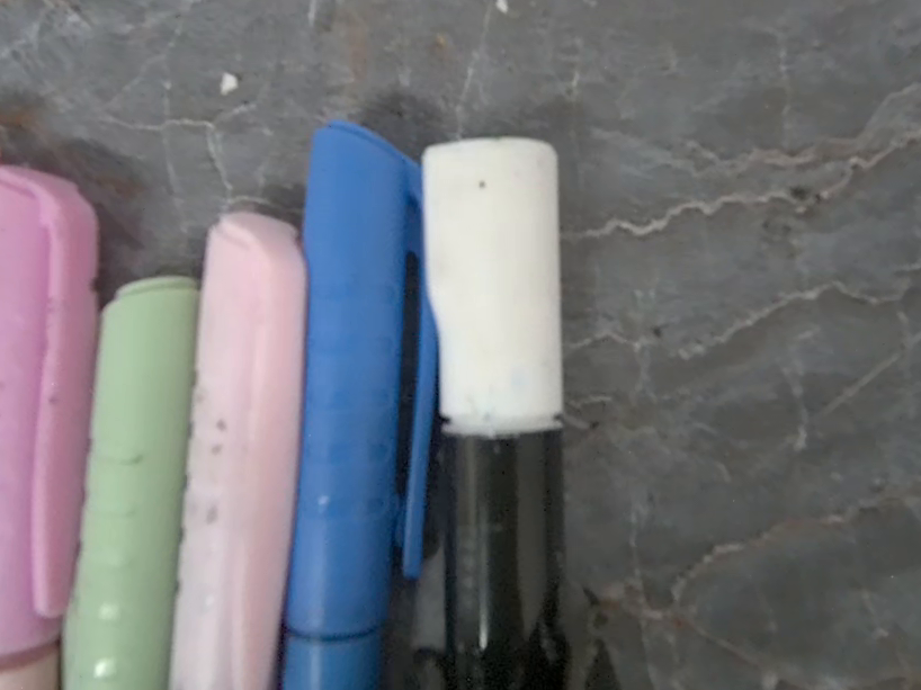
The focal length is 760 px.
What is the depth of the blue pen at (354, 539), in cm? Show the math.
Physical span: about 1.4 cm
Edges: (292, 537), (404, 542)
Apparent span = sqrt((404 - 292)^2 + (542 - 537)^2) = 112 px
Distance = focal length * physical span / apparent span = 760 * 1.4 / 112 = 9.5 cm
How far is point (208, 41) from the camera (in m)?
0.106
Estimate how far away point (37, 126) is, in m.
0.108
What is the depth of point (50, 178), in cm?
9.9
